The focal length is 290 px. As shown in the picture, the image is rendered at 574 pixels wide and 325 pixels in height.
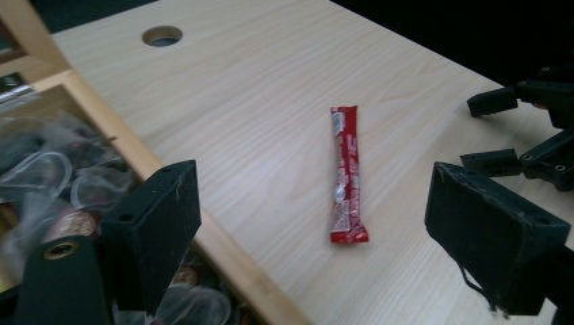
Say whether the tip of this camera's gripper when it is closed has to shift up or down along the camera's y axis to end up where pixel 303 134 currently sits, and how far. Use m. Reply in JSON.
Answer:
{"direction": "up", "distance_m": 0.035}

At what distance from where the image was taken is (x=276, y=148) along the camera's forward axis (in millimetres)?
273

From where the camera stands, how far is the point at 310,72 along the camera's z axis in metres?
0.346

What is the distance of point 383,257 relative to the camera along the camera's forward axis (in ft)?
0.714

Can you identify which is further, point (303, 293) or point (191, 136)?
point (191, 136)

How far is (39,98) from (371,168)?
0.841 ft

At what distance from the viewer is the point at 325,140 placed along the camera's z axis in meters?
0.284

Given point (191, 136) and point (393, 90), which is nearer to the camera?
point (191, 136)

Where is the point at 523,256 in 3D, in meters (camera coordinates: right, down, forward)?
(0.051, 0.020, 0.063)

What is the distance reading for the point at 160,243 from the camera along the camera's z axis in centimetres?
7.3

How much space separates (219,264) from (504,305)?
104 mm

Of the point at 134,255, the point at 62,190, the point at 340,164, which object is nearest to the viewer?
the point at 134,255

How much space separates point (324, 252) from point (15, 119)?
22.4 centimetres

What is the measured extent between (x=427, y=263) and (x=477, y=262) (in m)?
0.160

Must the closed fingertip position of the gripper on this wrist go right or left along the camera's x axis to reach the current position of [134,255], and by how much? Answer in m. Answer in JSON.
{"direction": "left", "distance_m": 0.043}

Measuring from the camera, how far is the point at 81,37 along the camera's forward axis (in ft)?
1.177

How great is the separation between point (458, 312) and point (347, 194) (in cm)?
10.9

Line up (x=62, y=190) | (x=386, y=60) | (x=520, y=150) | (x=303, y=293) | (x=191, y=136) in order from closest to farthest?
1. (x=62, y=190)
2. (x=303, y=293)
3. (x=191, y=136)
4. (x=520, y=150)
5. (x=386, y=60)

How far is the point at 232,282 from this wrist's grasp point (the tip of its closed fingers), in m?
0.058

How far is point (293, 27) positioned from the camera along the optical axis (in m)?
0.405

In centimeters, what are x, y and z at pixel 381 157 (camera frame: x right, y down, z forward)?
(8.8, -0.5, 27.6)

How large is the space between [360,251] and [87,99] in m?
0.216

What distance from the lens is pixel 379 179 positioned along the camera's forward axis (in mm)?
261

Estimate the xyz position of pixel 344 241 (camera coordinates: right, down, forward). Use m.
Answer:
(0.042, 0.058, 0.215)

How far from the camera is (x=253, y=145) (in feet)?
0.895

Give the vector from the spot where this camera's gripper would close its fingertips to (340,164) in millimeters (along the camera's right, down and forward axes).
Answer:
(36, -6, 139)

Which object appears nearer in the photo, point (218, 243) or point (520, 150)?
point (218, 243)
